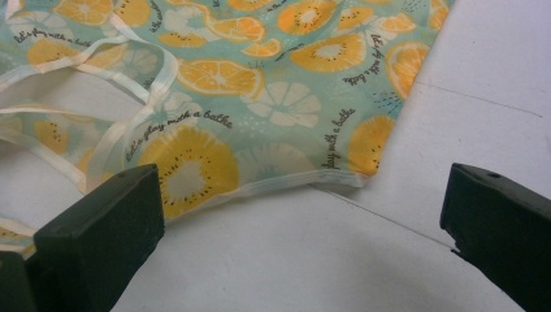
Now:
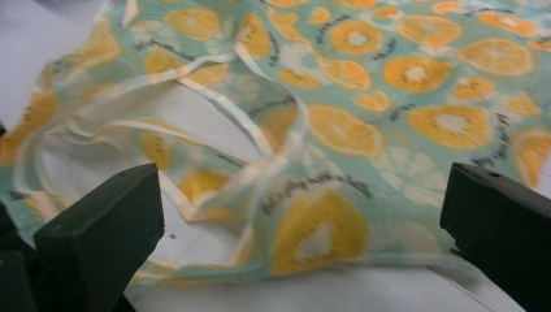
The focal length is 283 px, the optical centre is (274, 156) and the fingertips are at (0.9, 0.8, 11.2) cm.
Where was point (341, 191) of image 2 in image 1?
[197, 125]
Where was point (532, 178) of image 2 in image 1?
[406, 88]
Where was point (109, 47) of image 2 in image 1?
out of view
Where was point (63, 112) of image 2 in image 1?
out of view
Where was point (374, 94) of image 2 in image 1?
[267, 42]
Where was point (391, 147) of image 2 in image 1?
[270, 84]
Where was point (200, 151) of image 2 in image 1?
[94, 127]
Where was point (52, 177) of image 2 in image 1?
out of view
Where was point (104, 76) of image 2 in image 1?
out of view
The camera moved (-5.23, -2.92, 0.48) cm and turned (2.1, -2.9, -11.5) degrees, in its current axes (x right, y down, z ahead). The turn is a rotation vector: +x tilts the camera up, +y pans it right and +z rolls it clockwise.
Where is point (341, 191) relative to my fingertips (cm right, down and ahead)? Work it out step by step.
In image 1: (197, 125)
Lens distortion: small
Corrected for the turn = (197, 125) rotated by (-2.1, 2.9, 11.5) degrees = (219, 123)
Disparity in x = 219 − 341 = -122 px
Pixels from centre = 219 − 274 = -55 px
Depth = (focal length × move right − pixels from centre × move ahead) ÷ disparity = (283 × (-5.23) − (-55) × 0.48) ÷ (-122) = (-1480.09 − (-26.4)) ÷ (-122) = -1453.69 ÷ (-122) = 11.9 cm
Right of the camera = (x − centre x) × depth ÷ focal length = (341 − 274) × 11.9 ÷ 283 = 2.8 cm
Down from the camera = (y − centre y) × depth ÷ focal length = (191 − 156) × 11.9 ÷ 283 = 1.5 cm
Offset = (right, down, depth) − fingertips = (2.8, 1.5, 11.9) − (0.9, 0.8, 11.2) = (1.9, 0.7, 0.7) cm
Between the fingers? yes
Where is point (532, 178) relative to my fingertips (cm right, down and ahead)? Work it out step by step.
In image 1: (406, 88)
Lens distortion: small
Corrected for the turn = (406, 88) rotated by (-2.1, 2.9, 11.5) degrees = (433, 127)
Disparity in x = 433 − 532 = -99 px
Pixels from centre = 433 − 274 = 159 px
Depth = (focal length × move right − pixels from centre × move ahead) ÷ disparity = (283 × (-5.23) − 159 × 0.48) ÷ (-99) = (-1480.09 − 76.32) ÷ (-99) = -1556.41 ÷ (-99) = 15.7 cm
Right of the camera ≈ 14.5 cm
Down from the camera ≈ 1.3 cm
Offset = (right, down, depth) − fingertips = (14.5, 1.3, 15.7) − (0.9, 0.8, 11.2) = (13.6, 0.5, 4.5) cm
Between the fingers? no
